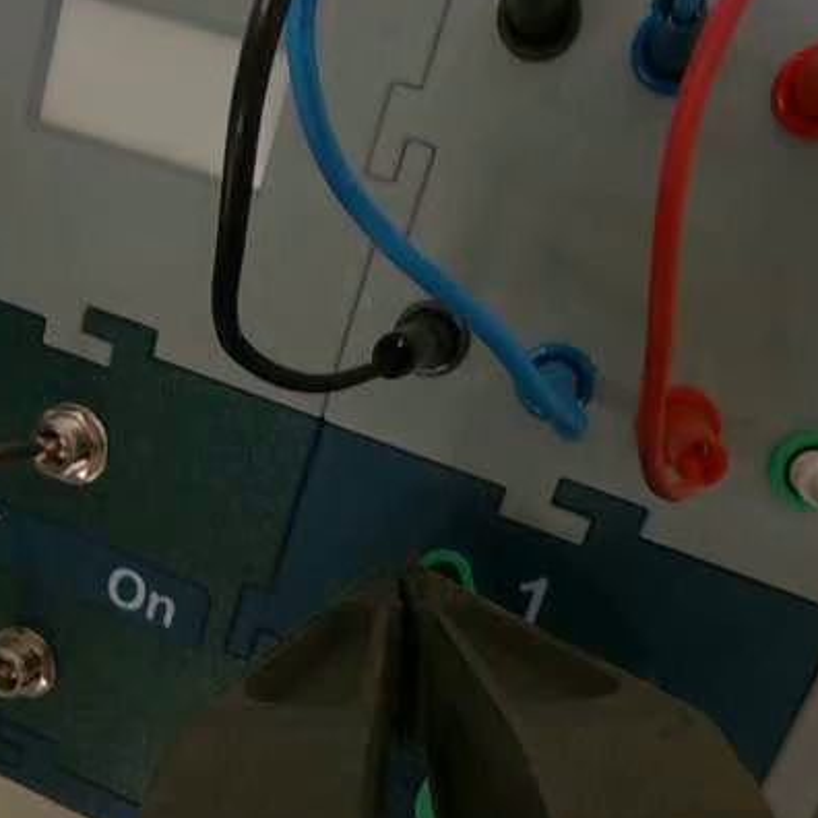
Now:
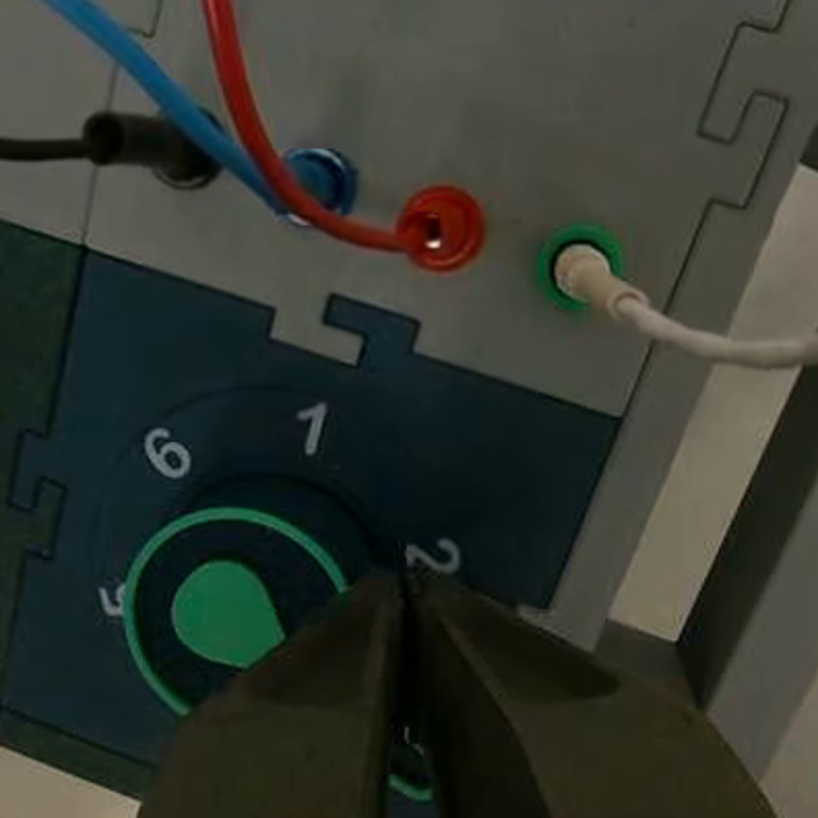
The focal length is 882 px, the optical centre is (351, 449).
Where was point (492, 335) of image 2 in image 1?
[720, 526]
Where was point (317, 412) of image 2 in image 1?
[538, 585]
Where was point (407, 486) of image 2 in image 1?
[624, 661]
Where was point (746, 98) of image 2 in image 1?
out of view
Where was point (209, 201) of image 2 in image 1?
[453, 386]
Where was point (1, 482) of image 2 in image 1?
[219, 628]
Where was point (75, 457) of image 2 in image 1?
[295, 611]
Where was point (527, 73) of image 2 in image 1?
[770, 289]
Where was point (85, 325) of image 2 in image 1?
[317, 491]
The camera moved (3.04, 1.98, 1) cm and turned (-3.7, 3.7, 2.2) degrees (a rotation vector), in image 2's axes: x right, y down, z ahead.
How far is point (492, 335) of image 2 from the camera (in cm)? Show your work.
In image 1: (720, 526)
Lens distortion: small
Corrected for the turn = (720, 526) rotated by (3.7, -3.7, -2.2) degrees = (655, 455)
Shift in x = 655 − 492 = 163 px
Pixels from centre = 655 − 351 = 304 px
Depth = (focal length × move right − pixels from centre × move ahead) ÷ shift = (882 × 3.04 − 304 × 1) ÷ 163 = (2681.28 − 304) ÷ 163 = 2377.28 ÷ 163 = 14.6 cm
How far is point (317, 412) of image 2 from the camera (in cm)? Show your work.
In image 1: (538, 585)
Lens distortion: small
Corrected for the turn = (538, 585) rotated by (3.7, -3.7, -2.2) degrees = (482, 520)
Shift in x = 482 − 317 = 165 px
Pixels from centre = 482 − 351 = 131 px
Depth = (focal length × move right − pixels from centre × move ahead) ÷ shift = (882 × 3.04 − 131 × 1) ÷ 165 = (2681.28 − 131) ÷ 165 = 2550.28 ÷ 165 = 15.5 cm
